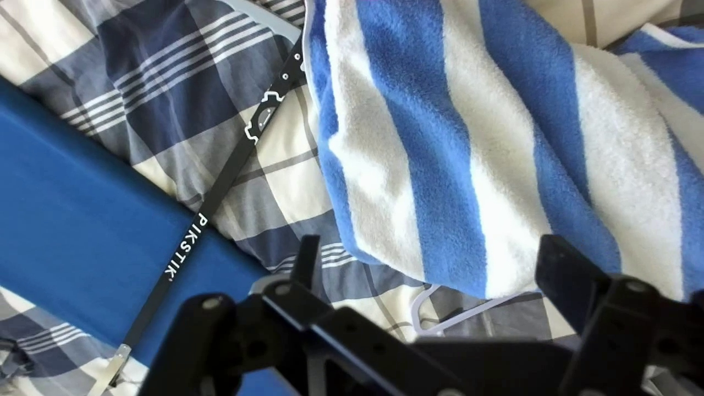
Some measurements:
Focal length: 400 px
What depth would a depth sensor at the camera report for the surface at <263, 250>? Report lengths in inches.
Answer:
roughly 23.3 in
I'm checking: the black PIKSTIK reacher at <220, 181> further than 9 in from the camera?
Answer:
yep
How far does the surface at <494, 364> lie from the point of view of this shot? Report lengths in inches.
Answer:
roughly 3.5 in
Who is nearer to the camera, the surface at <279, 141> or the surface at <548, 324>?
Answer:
the surface at <279, 141>
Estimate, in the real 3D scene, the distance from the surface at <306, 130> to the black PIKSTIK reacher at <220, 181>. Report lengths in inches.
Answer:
roughly 5.5 in
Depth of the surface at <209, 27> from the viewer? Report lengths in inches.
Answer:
roughly 17.3 in
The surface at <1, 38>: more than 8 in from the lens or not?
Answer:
yep
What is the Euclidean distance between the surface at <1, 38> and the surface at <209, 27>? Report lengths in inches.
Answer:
roughly 10.2 in
